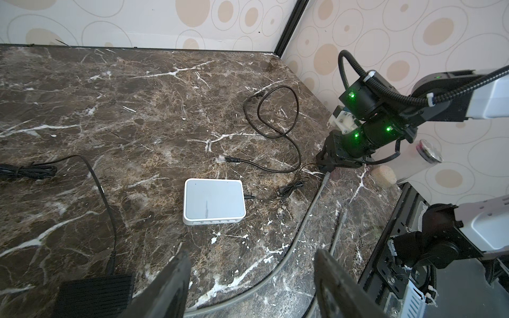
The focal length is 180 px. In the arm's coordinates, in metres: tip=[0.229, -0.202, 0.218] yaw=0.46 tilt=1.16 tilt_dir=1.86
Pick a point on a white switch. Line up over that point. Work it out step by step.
White switch: at (213, 201)
Spot straight below the gripper: (194, 291)
Gap right in the image ≈ 0.007 m
Gap up in the image ≈ 0.117 m
Image right, in the arm's axes = (cos(yaw), sin(yaw)) = (cos(0.46), sin(0.46)) = (0.896, 0.444)
Image up, in the arm's axes = (-sin(yaw), cos(yaw)) = (-0.444, 0.896)
Move = gap right × image right + gap up × image up = 0.007 × (0.896, 0.444) + 0.117 × (-0.444, 0.896) = (-0.046, 0.108) m
Goal = tip + move = (0.229, -0.202) + (-0.046, 0.108) = (0.183, -0.094) m
Length of the move = √((-0.046)² + 0.108²) = 0.117 m
Lined up before the move (within 0.02 m)? 0.117 ≥ 0.02, so no
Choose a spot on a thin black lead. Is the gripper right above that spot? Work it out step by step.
Thin black lead: at (286, 189)
Spot straight below the gripper: (194, 291)
Gap right in the image ≈ 0.170 m
Gap up in the image ≈ 0.178 m
Image right, in the arm's axes = (cos(yaw), sin(yaw)) = (cos(0.46), sin(0.46)) = (0.896, 0.444)
Image up, in the arm's axes = (-sin(yaw), cos(yaw)) = (-0.444, 0.896)
Move = gap right × image right + gap up × image up = 0.170 × (0.896, 0.444) + 0.178 × (-0.444, 0.896) = (0.073, 0.235) m
Goal = tip + move = (0.229, -0.202) + (0.073, 0.235) = (0.302, 0.033) m
Length of the move = √(0.073² + 0.235²) = 0.246 m
Lined up (within 0.02 m)? 0.246 ≥ 0.02, so no
